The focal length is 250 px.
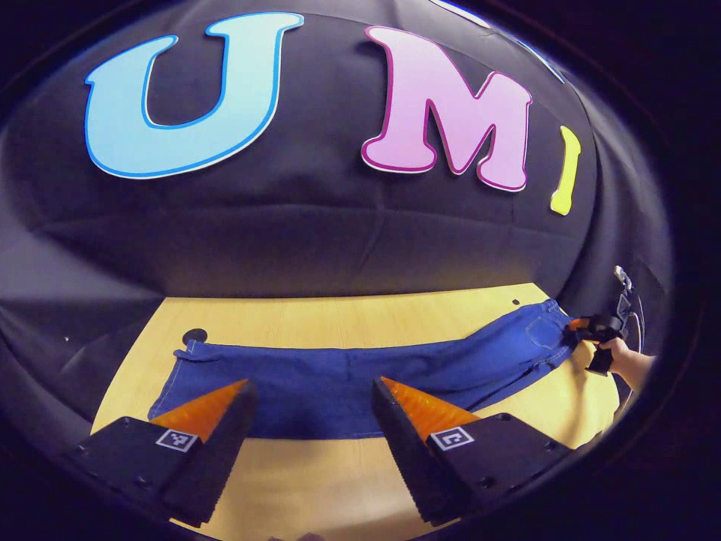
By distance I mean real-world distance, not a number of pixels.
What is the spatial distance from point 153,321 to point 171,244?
23.3cm

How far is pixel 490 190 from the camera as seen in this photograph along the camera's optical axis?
0.37 meters

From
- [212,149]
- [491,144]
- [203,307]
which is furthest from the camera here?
[203,307]

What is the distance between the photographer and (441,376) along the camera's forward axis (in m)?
0.36

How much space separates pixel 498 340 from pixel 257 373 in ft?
1.58

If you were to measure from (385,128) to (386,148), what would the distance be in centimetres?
3.1

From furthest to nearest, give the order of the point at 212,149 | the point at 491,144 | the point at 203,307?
the point at 203,307, the point at 491,144, the point at 212,149

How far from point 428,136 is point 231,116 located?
0.26 meters

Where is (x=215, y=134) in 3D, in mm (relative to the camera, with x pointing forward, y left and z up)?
(205, 161, 188)

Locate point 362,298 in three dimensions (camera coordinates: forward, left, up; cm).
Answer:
(53.0, -0.5, -7.1)

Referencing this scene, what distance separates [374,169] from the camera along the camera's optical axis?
30.1 cm

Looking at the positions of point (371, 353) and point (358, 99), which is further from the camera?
point (371, 353)

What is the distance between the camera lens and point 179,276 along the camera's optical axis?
36.9 centimetres

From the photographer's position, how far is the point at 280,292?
46.0cm

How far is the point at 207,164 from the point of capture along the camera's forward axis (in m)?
0.23

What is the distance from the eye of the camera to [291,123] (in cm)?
22.8

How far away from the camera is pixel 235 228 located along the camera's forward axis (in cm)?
31.9

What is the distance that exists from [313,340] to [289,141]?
0.37m

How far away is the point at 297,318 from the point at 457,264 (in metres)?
0.36

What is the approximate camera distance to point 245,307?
17.95 inches

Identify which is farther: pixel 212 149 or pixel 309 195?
pixel 309 195

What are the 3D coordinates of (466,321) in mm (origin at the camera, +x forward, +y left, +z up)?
(501, -246, -128)
